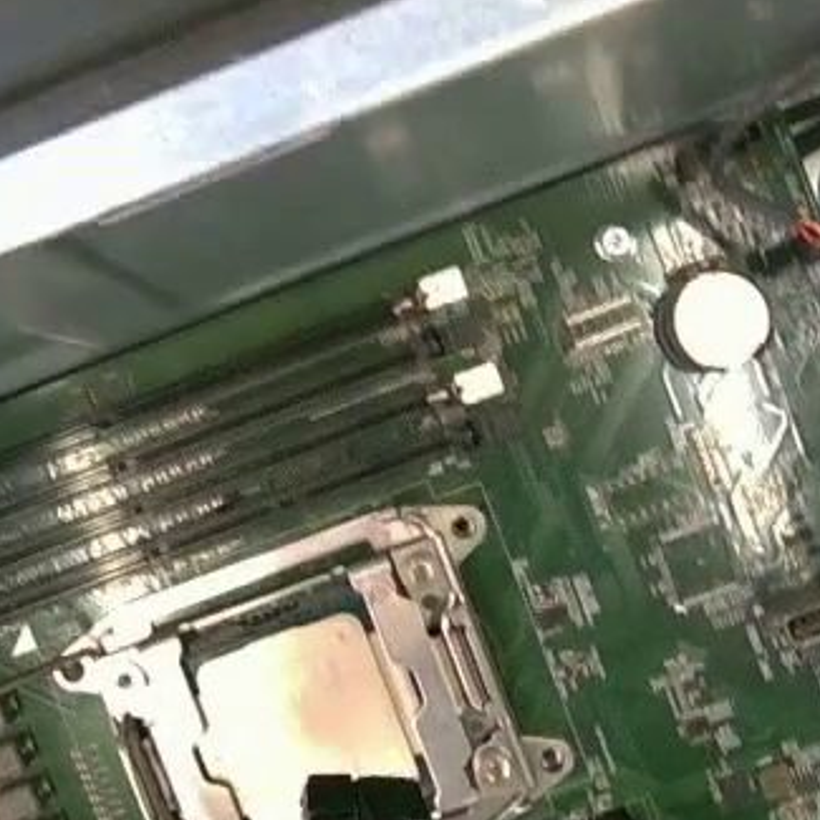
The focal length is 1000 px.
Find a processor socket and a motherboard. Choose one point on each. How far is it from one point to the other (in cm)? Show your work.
Processor socket: at (326, 652), depth ≈ 21.8 cm
Motherboard: at (533, 513), depth ≈ 22.3 cm
Difference in the image plane ≈ 5.5 cm
Depth difference = 22.3 - 21.8 = 0.5 cm
Straight-line distance = √(difference in the image plane² + depth difference²) = √(5.5² + 0.5²) = 5.5 cm
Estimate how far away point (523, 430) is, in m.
0.22
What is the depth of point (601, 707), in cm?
22.4
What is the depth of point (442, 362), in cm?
21.7
